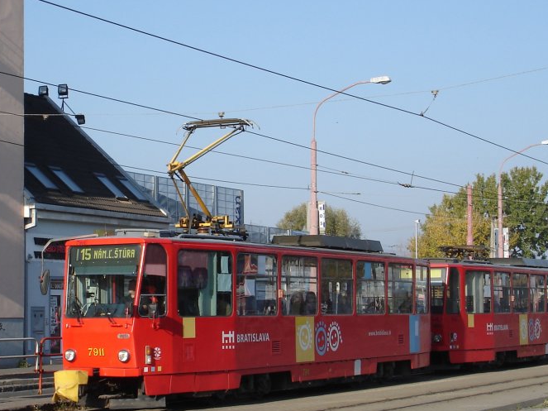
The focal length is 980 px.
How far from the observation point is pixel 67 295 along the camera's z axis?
1558cm

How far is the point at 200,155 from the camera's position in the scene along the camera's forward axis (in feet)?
65.4

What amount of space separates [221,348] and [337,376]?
152 inches

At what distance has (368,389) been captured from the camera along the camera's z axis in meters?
20.0

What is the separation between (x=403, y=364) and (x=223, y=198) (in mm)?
32046

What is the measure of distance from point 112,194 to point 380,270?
1521cm

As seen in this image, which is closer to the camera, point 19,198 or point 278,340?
point 278,340

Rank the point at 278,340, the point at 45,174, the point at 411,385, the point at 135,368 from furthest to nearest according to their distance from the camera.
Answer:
1. the point at 45,174
2. the point at 411,385
3. the point at 278,340
4. the point at 135,368

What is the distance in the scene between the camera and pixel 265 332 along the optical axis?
16.9 meters

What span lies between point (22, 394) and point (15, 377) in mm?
4474

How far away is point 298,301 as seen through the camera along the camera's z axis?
17928mm

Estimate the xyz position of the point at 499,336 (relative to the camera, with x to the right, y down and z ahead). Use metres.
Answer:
(5.87, 3.40, 25.72)

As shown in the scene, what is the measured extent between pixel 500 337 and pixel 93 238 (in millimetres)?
13863

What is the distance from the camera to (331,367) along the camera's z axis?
61.9 feet

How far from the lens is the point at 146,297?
48.7ft

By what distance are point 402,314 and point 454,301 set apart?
10.8ft

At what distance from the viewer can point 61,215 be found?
29894mm

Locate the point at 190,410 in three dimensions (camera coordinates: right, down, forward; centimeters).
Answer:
(-133, 327, 1556)

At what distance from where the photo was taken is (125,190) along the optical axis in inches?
1364

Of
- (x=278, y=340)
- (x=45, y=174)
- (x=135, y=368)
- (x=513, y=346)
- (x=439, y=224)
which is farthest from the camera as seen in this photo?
(x=439, y=224)

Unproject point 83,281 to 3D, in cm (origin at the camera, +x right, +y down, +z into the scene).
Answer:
(-303, 121, 1545)

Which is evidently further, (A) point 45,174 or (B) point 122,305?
(A) point 45,174
